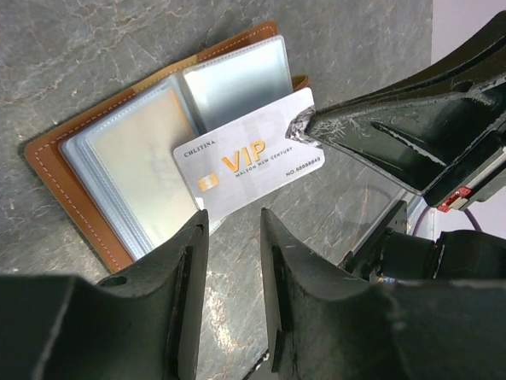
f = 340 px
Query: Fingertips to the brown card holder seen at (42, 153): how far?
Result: Roughly 8.5 centimetres.
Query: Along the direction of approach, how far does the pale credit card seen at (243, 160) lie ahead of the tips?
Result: It's 5.3 centimetres.
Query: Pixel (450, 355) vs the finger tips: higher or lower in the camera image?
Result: In the camera image, pixel (450, 355) appears lower than the finger tips.
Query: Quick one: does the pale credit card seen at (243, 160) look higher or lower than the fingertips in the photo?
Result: In the photo, the pale credit card seen at (243, 160) appears higher than the fingertips.
